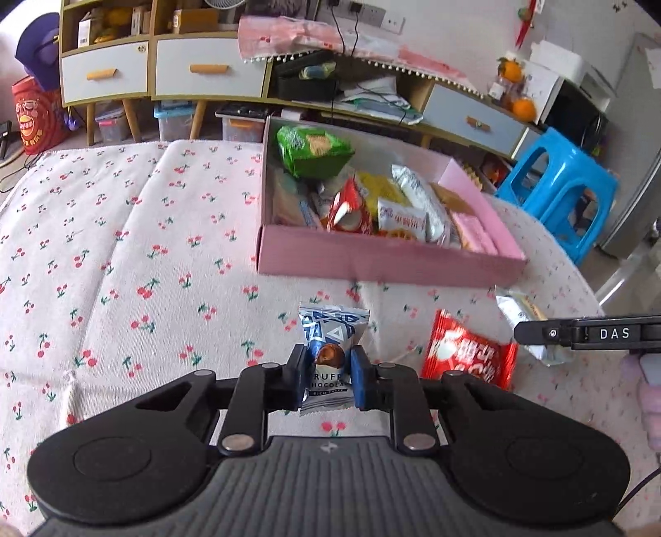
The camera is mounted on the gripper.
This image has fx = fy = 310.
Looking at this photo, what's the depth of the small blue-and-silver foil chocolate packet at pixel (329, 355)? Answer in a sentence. The scene depth at the small blue-and-silver foil chocolate packet at pixel (329, 355) is 131 millimeters.
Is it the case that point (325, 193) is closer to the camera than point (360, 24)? Yes.
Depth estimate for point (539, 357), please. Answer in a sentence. From the lens, point (539, 357) is about 189 millimeters away.
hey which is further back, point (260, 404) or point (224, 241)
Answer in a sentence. Of point (260, 404) and point (224, 241), the more remote from the camera is point (224, 241).
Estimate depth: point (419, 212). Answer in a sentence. The camera sees point (419, 212) at a depth of 279 millimeters.
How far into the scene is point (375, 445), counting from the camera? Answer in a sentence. Measured from the camera, point (375, 445) is 60 millimeters away.
